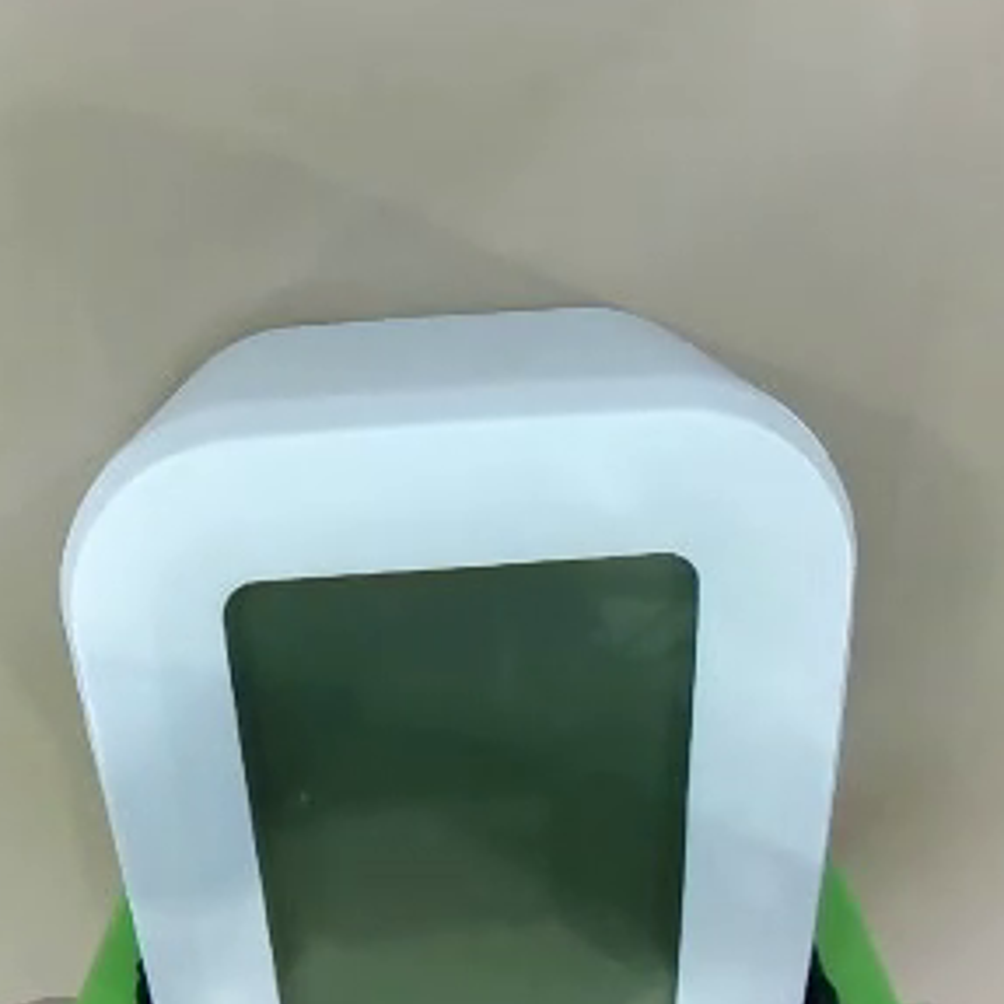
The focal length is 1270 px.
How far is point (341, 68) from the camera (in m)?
0.14
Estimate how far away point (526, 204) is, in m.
0.14
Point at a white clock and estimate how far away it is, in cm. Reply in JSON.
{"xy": [456, 613], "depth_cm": 10.0}
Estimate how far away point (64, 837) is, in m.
0.17
